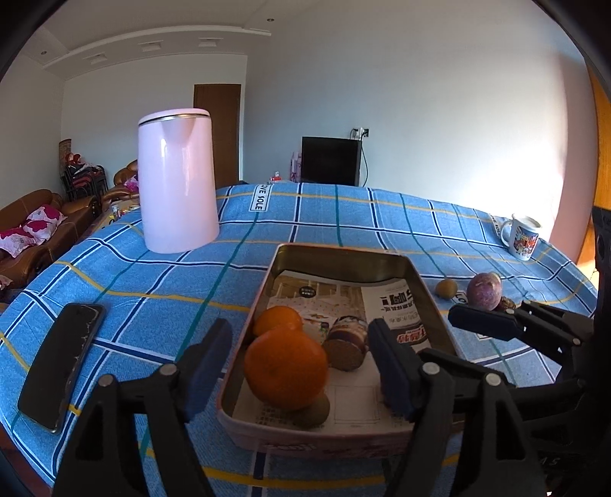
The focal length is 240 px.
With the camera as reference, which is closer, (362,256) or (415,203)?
(362,256)

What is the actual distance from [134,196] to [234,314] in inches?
123.56

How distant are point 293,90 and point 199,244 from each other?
2.75 meters

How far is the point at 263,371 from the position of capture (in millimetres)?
109

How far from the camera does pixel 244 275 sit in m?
0.28

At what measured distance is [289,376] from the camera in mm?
106

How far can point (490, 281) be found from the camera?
207mm

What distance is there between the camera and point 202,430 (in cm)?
11.4

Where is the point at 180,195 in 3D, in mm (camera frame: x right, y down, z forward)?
(-170, -95, 297)

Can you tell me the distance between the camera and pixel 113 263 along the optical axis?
26.6 cm

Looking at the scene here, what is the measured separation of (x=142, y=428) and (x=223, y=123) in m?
4.52

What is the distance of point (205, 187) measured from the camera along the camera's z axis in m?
0.33

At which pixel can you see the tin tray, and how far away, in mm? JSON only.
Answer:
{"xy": [420, 283], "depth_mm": 204}

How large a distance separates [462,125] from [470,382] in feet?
4.89

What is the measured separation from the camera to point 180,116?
0.24 meters

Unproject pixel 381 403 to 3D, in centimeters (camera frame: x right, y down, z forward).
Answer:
(6.0, 10.2, 13.9)

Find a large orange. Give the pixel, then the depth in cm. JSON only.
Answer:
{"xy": [285, 367], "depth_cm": 10.8}

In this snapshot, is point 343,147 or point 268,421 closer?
point 268,421

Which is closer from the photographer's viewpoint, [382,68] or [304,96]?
[382,68]
